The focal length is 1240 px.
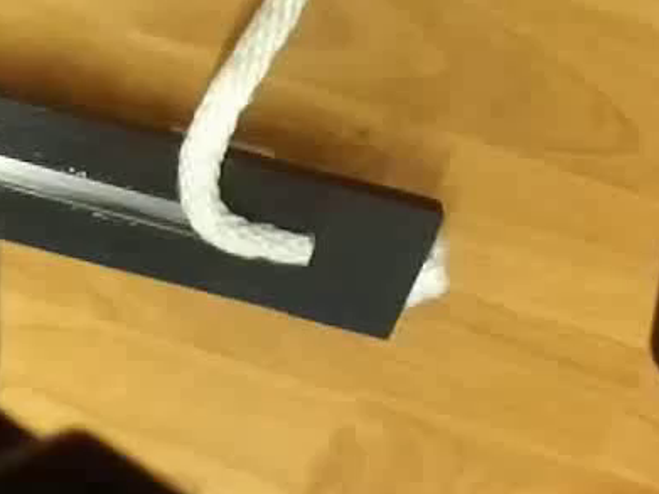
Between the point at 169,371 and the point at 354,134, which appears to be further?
the point at 169,371

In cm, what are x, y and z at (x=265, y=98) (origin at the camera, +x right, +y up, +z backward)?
(-3.0, 6.8, -57.0)

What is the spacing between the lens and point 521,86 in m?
0.579

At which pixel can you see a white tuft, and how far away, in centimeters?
[430, 279], 56.8 centimeters

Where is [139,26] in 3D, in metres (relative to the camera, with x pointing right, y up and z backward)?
(-0.085, 0.099, -0.545)

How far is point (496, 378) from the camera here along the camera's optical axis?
65.9 centimetres

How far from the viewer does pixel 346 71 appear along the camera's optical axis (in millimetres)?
567

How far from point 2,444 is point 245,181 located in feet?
1.422

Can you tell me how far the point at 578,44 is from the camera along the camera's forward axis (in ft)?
1.874

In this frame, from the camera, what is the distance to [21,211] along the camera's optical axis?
528 mm

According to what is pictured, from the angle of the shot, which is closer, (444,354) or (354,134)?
(354,134)

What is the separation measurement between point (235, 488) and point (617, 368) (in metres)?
0.206

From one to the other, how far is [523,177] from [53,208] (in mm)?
221

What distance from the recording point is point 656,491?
27.69 inches

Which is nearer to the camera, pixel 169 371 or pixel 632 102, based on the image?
pixel 632 102

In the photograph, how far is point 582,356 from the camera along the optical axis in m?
0.657

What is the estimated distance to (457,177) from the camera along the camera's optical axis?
1.966 feet

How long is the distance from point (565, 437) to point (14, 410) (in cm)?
28.6
